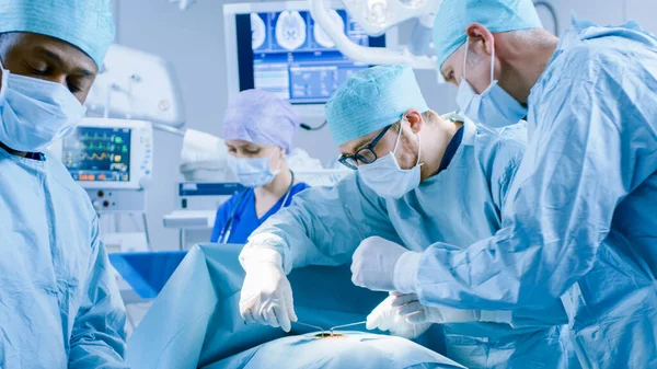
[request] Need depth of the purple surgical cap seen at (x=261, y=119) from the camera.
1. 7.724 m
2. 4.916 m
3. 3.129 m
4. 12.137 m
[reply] 3. 3.129 m
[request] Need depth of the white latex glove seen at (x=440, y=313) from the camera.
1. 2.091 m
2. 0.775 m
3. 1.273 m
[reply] 1. 2.091 m
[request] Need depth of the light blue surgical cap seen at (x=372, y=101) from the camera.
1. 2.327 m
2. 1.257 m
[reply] 1. 2.327 m
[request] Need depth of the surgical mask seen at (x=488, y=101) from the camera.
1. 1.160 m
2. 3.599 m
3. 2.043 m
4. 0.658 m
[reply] 3. 2.043 m
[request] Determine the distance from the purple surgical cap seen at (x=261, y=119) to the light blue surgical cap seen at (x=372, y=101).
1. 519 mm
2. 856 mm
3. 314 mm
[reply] 2. 856 mm
